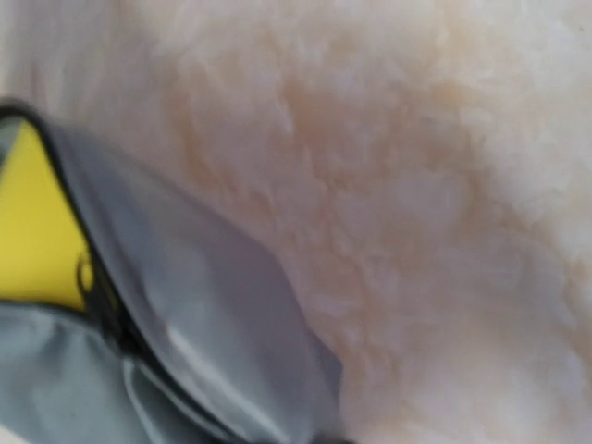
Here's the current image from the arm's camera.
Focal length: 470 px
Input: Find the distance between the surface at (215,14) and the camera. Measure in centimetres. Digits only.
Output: 21.5
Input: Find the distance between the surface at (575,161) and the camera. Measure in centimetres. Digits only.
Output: 15.9
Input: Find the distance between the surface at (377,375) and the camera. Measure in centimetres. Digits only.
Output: 16.8
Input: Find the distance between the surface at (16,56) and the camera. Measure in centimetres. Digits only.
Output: 25.3
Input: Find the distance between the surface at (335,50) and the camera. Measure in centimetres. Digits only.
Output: 19.4
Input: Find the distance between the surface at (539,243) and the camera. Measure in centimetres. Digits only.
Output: 15.9
